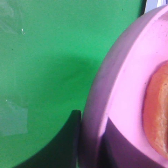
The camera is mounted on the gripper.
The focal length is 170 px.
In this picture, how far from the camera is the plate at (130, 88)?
143 mm

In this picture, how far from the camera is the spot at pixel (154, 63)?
158 mm

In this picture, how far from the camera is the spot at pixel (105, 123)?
86 mm

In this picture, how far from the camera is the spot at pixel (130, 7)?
373 mm

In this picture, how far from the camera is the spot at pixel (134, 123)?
151 mm

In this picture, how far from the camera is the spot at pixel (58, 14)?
261 mm

